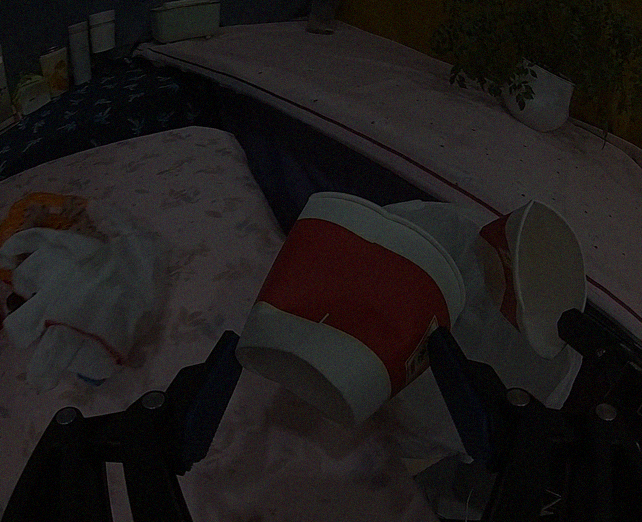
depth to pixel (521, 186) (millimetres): 369
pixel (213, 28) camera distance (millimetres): 739
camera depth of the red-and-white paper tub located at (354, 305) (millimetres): 112
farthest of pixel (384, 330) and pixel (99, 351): pixel (99, 351)
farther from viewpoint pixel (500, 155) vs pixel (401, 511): pixel (500, 155)
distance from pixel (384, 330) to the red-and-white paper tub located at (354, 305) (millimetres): 13
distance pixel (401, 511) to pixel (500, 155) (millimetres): 473
